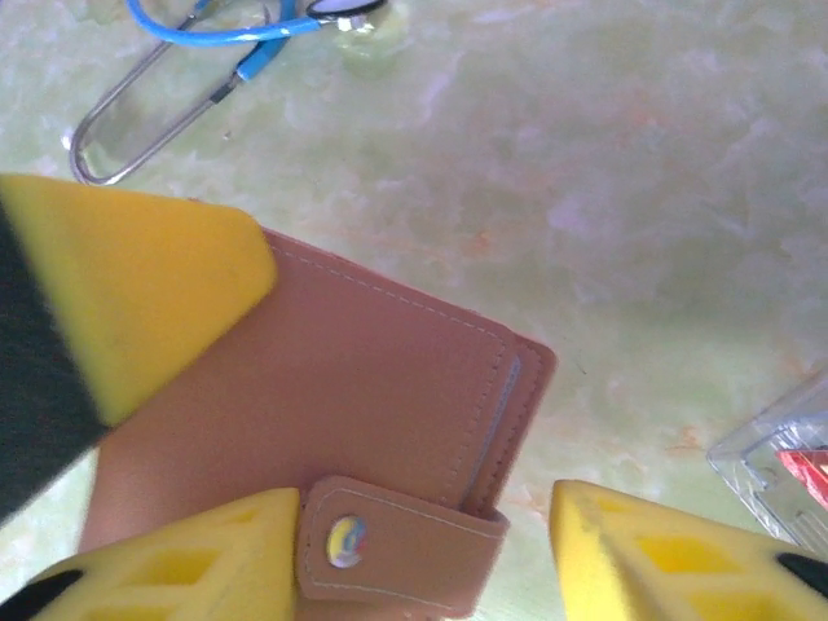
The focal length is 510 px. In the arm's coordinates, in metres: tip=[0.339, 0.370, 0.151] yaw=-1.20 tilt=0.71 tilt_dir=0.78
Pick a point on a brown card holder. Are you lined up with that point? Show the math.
Brown card holder: at (351, 401)
Where the gripper would land if lowered straight down: (439, 502)
Error right in the image ≈ -0.014 m
Error up in the image ≈ 0.020 m
Image right, in the arm's axes = (cos(yaw), sin(yaw)) = (cos(-1.20), sin(-1.20)) = (0.362, -0.932)
Image up, in the arm's axes = (-sin(yaw), cos(yaw)) = (0.932, 0.362)
Move = error right · image right + error up · image up = -0.014 · (0.362, -0.932) + 0.020 · (0.932, 0.362) = (0.014, 0.020) m
Goal = tip + move = (0.339, 0.370) + (0.014, 0.020) = (0.353, 0.390) m
Distance to move = √(0.014² + 0.020²) = 0.024 m
Lined up (within 0.02 m)? 0.024 ≥ 0.02, so no
